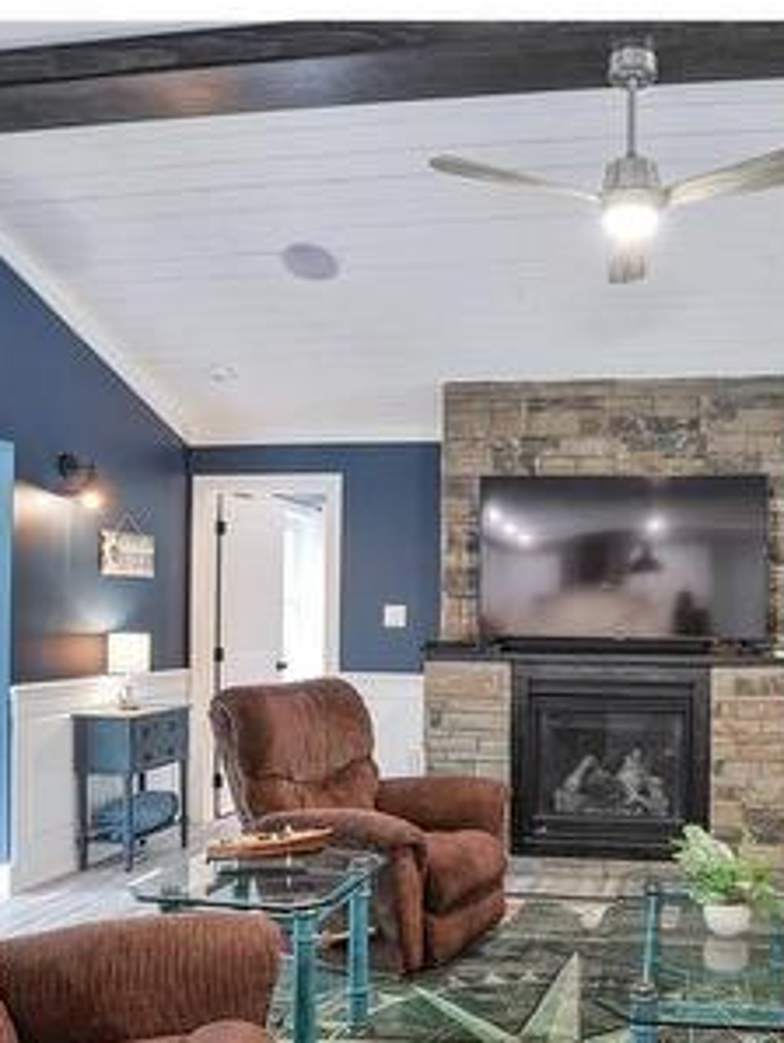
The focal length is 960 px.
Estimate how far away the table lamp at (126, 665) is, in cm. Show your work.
Endpoints: (128, 631), (128, 709)
Physical size ≈ 39.0 cm
Size in the image = 709 - 631 = 78 px
Depth = focal length * physical size / size in the image = 960 * 39.0 / 78 = 480.0 cm
